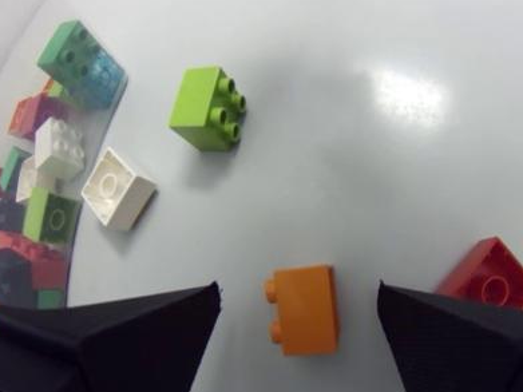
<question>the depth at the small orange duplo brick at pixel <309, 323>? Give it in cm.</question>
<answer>Roughly 9.9 cm.</answer>
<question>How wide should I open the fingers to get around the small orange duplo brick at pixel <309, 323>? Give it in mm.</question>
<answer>20 mm</answer>
